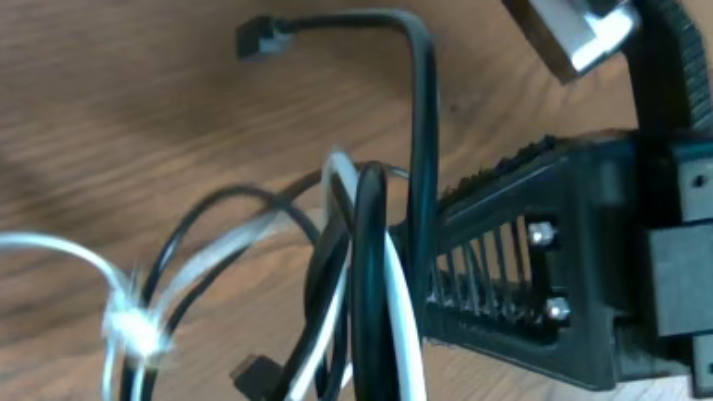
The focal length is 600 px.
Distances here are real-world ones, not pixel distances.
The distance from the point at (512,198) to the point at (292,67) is 26 centimetres.
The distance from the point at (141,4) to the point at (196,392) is 21 centimetres.
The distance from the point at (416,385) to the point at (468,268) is 9 centimetres.
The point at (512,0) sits 17 centimetres from the camera.
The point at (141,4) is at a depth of 35 centimetres.
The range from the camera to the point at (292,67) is 39 centimetres.
